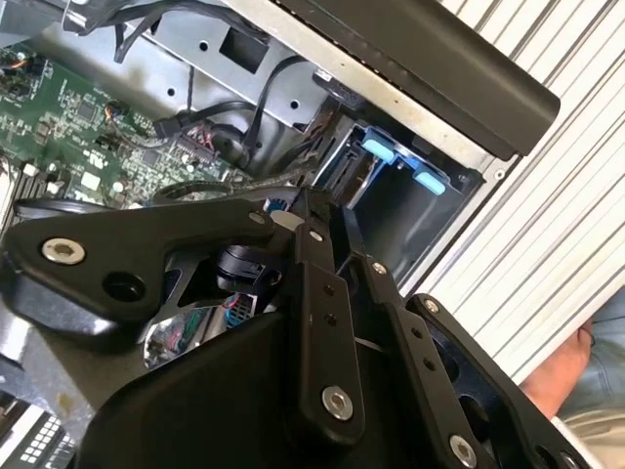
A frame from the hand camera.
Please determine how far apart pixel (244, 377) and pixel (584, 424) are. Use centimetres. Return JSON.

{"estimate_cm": 76.1}

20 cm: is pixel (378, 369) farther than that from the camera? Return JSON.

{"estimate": false}

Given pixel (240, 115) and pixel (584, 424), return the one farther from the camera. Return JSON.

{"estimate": "pixel (584, 424)"}

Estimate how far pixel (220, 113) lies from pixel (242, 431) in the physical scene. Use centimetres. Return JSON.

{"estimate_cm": 28.9}

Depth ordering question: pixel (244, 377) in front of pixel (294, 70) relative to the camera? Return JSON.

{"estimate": true}

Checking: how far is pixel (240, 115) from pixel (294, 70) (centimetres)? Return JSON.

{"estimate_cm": 10.1}

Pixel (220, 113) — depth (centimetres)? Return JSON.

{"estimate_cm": 31.2}

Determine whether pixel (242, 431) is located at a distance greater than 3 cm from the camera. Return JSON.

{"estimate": true}

